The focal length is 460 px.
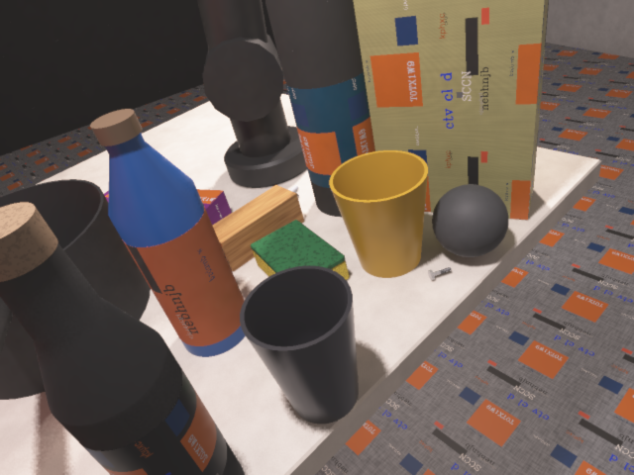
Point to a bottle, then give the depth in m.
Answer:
(170,237), 0.339 m

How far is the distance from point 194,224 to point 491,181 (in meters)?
0.29

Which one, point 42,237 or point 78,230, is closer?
point 42,237

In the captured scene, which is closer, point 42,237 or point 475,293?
point 42,237

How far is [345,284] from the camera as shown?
0.31 m

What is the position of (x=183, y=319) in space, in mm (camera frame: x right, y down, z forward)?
(-111, 68, 386)

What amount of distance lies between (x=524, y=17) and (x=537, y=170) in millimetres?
219

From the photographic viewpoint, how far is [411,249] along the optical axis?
0.43 meters

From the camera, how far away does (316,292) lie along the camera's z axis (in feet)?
1.11

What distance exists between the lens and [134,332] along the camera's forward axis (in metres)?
0.22

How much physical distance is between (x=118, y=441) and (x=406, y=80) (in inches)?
14.49

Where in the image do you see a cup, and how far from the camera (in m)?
(387, 220), 0.393 m

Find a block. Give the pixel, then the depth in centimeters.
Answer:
(256, 223), 50.2 centimeters

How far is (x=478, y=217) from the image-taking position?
0.40 m

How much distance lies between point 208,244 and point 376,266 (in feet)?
0.53

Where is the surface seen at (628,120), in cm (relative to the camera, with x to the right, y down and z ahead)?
(128.9, -48.6, 192.3)

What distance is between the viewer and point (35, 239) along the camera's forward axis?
0.592 feet

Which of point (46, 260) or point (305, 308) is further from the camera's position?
point (305, 308)

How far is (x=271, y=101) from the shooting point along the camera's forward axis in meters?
0.58

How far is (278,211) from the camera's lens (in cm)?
51.9
